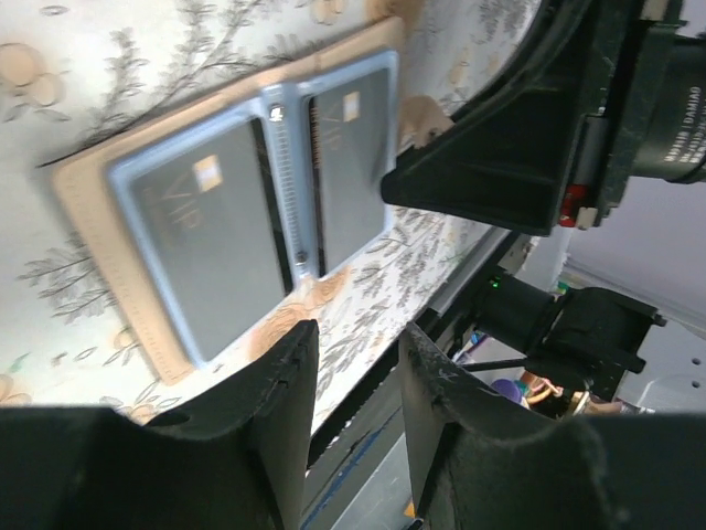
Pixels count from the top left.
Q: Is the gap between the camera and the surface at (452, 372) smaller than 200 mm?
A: yep
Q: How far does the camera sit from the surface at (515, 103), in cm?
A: Roughly 19.4 cm.
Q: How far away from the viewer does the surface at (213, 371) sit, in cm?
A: That's 21.7 cm.
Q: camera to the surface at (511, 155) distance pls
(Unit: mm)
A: It's roughly 205 mm from the lens.
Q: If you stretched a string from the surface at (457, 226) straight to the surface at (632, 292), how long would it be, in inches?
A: Around 20.6 in, point to point.
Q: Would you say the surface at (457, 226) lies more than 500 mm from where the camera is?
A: nope
